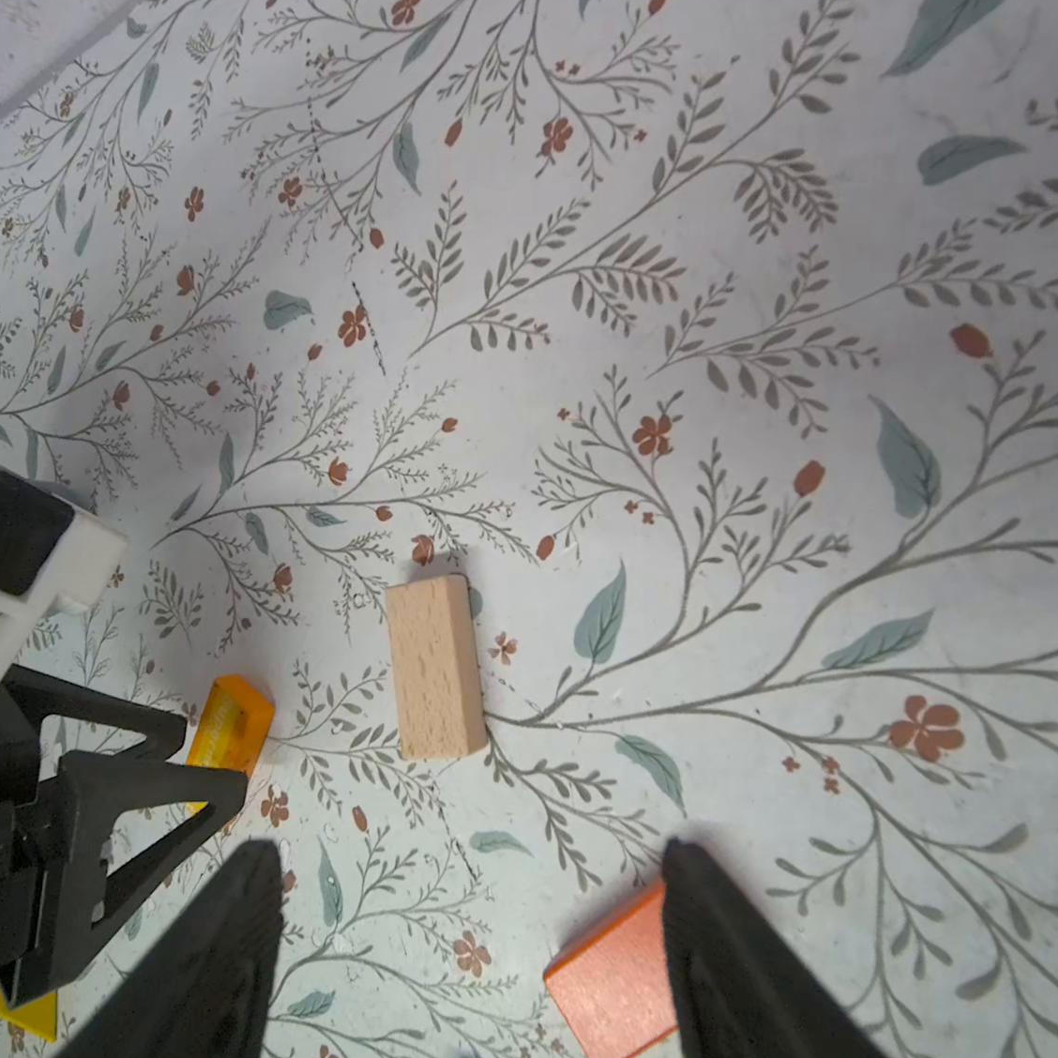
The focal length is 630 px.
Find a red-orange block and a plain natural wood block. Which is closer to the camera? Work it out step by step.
Red-orange block: pixel (605, 978), depth ≈ 18.9 cm
Plain natural wood block: pixel (424, 608), depth ≈ 23.1 cm
Depths: 18.9 < 23.1
Answer: red-orange block
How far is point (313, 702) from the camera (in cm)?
27.3
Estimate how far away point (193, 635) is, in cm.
31.6
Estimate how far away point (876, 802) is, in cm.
17.0
